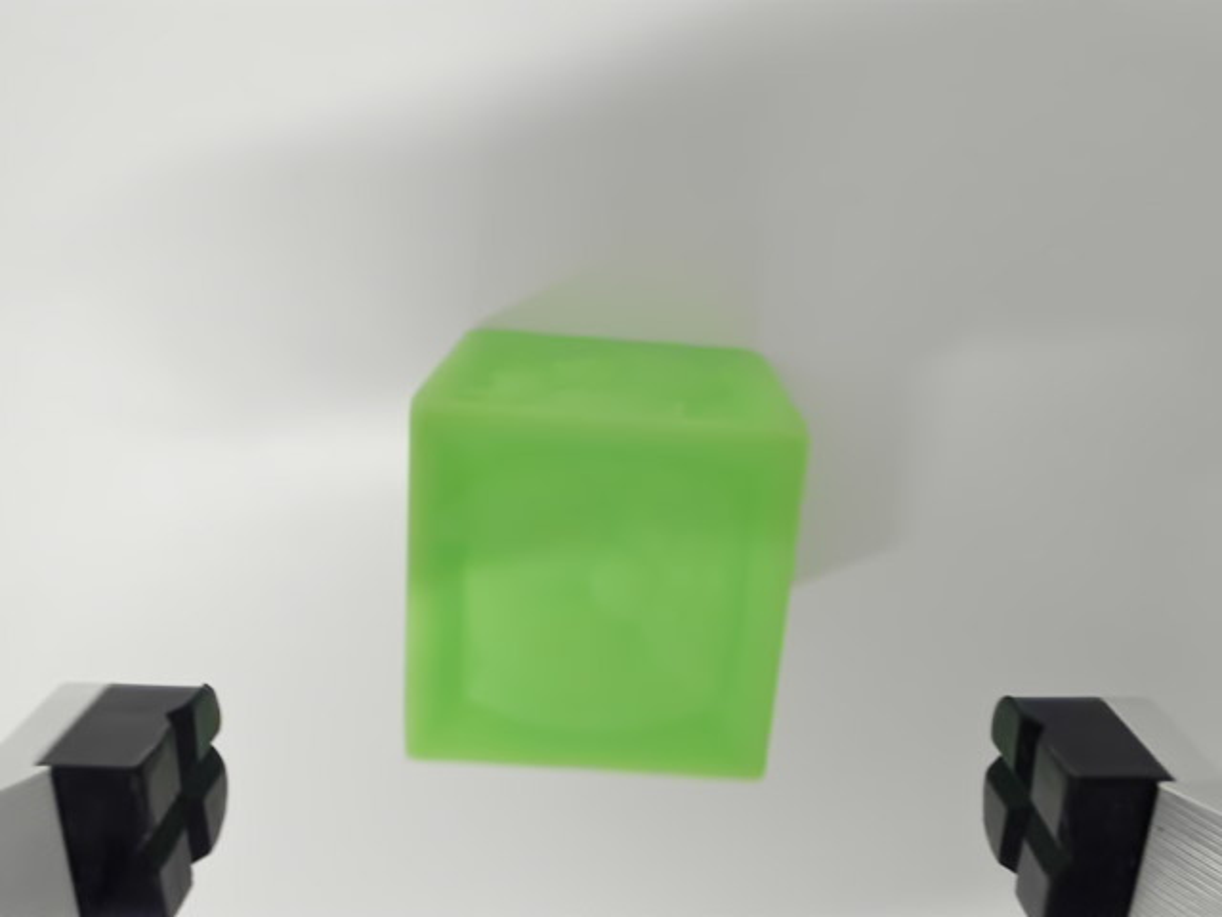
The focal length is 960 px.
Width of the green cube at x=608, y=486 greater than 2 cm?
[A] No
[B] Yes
B
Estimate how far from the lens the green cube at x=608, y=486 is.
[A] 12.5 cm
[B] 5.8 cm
A
